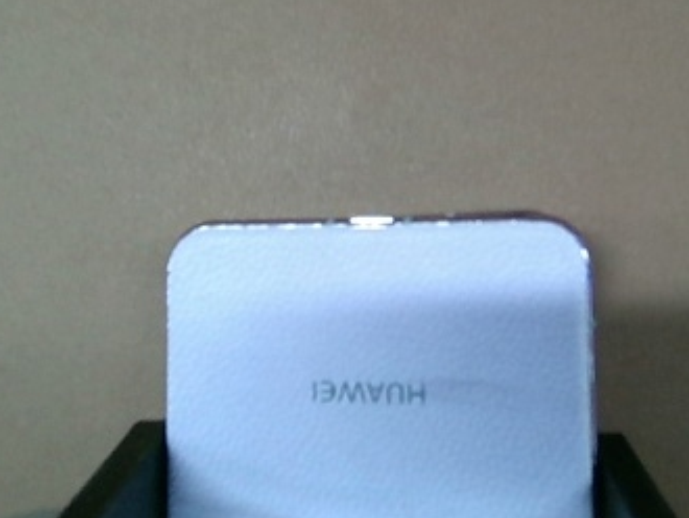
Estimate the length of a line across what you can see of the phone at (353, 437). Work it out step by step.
Real span ≈ 7.2 cm
Endpoints: (168, 437), (594, 437)
Span in pixels = 594 − 168 = 426 px
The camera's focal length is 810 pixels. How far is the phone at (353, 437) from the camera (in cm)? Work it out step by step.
Depth = focal length × real span ÷ span in pixels = 810 × 7.2 ÷ 426 = 13.7 cm
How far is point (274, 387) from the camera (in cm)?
13.7
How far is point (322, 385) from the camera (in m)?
0.136
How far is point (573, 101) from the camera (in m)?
0.155
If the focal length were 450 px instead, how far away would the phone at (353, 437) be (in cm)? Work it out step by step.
Depth = focal length × real span ÷ span in pixels = 450 × 7.2 ÷ 426 = 7.6 cm
